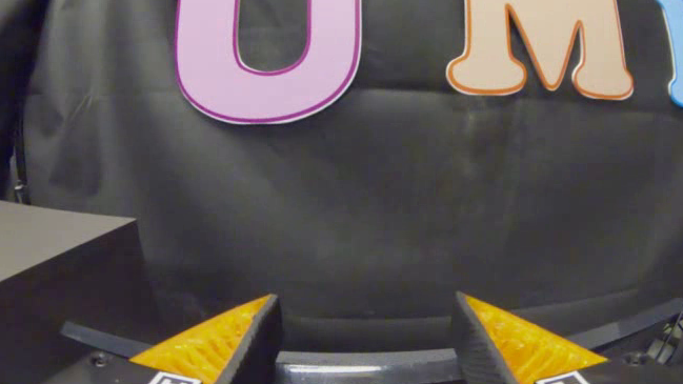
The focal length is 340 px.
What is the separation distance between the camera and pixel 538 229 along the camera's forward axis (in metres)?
0.429

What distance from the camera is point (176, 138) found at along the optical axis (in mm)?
442

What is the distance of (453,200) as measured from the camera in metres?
0.426

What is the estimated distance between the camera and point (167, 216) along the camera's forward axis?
0.472 metres

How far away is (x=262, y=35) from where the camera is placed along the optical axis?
393mm

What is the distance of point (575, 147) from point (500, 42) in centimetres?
19.8

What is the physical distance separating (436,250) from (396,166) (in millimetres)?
144

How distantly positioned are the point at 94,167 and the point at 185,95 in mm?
216

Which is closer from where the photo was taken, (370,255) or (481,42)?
(481,42)

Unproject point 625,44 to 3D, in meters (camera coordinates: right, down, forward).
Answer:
(0.430, -0.253, 0.343)

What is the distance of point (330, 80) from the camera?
1.290 feet

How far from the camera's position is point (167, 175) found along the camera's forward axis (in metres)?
0.456

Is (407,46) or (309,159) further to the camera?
(309,159)

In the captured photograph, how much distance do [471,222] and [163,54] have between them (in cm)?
51.1

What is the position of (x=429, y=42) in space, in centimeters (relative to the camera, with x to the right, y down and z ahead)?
(10.4, -20.6, 36.9)

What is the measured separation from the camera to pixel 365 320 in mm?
486

